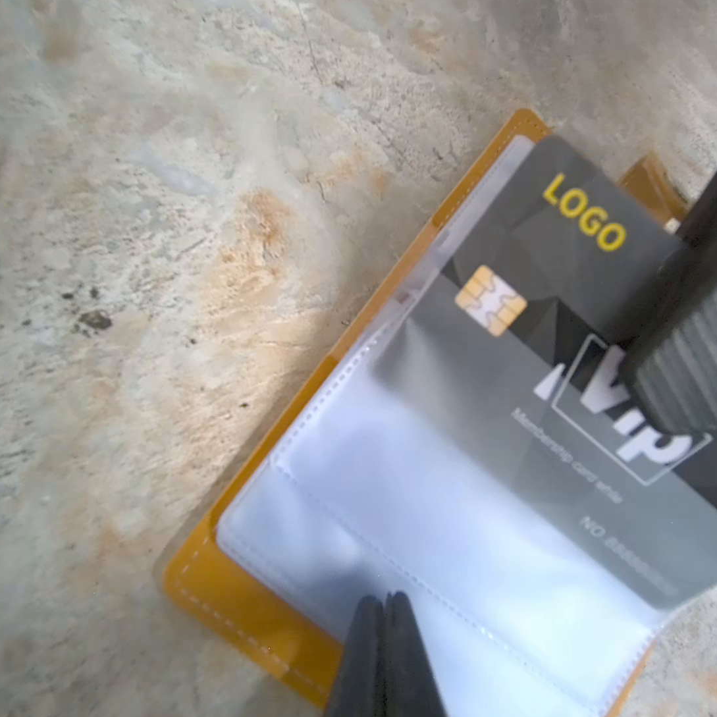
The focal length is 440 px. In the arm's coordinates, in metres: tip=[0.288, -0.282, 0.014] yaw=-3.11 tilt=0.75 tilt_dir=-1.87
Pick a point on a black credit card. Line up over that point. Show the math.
Black credit card: at (559, 266)
Going straight down, the gripper lands at: (364, 607)
Gap right in the image ≈ 0.020 m
Gap up in the image ≈ 0.060 m
Image right, in the arm's axes = (cos(yaw), sin(yaw)) = (cos(-3.11), sin(-3.11)) = (-1.000, -0.032)
Image up, in the arm's axes = (-sin(yaw), cos(yaw)) = (0.032, -1.000)
Move = gap right * image right + gap up * image up = 0.020 * (-1.000, -0.032) + 0.060 * (0.032, -1.000) = (-0.018, -0.061) m
New position = tip + move = (0.288, -0.282) + (-0.018, -0.061) = (0.270, -0.343) m
Distance to move = sqrt((-0.018)^2 + (-0.061)^2) = 0.064 m
Lined up to begin with (within 0.02 m)? 0.064 >= 0.02, so no
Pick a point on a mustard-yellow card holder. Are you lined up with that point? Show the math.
Mustard-yellow card holder: at (251, 602)
Going straight down, the gripper lands at: (364, 607)
Gap right in the image ≈ -0.026 m
Gap up in the image ≈ 0.004 m
Image right, in the arm's axes = (cos(yaw), sin(yaw)) = (cos(-3.11), sin(-3.11)) = (-1.000, -0.032)
Image up, in the arm's axes = (-sin(yaw), cos(yaw)) = (0.032, -1.000)
Move = gap right * image right + gap up * image up = -0.026 * (-1.000, -0.032) + 0.004 * (0.032, -1.000) = (0.026, -0.003) m
New position = tip + move = (0.288, -0.282) + (0.026, -0.003) = (0.314, -0.285) m
Distance to move = sqrt(0.026^2 + (-0.003)^2) = 0.026 m
Lined up (within 0.02 m)? 0.026 >= 0.02, so no
